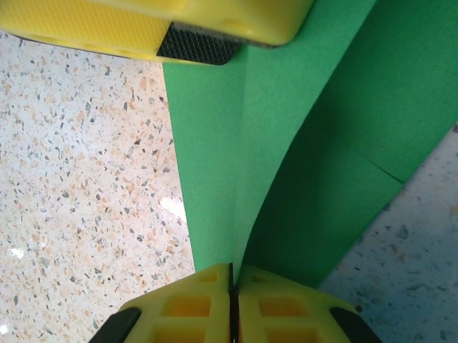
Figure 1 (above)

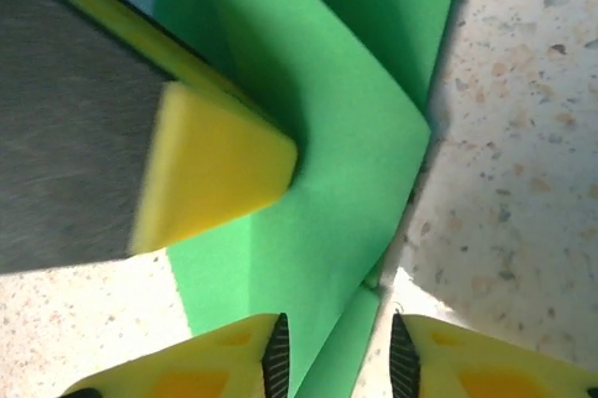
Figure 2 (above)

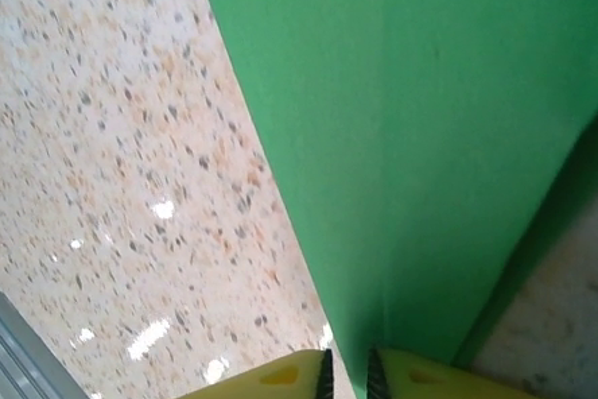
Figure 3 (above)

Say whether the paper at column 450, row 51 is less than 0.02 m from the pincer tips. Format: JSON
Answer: {"estimate": false}
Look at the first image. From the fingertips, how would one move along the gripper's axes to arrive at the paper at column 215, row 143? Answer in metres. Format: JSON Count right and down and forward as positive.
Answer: {"right_m": -0.007, "down_m": -0.040, "forward_m": 0.021}
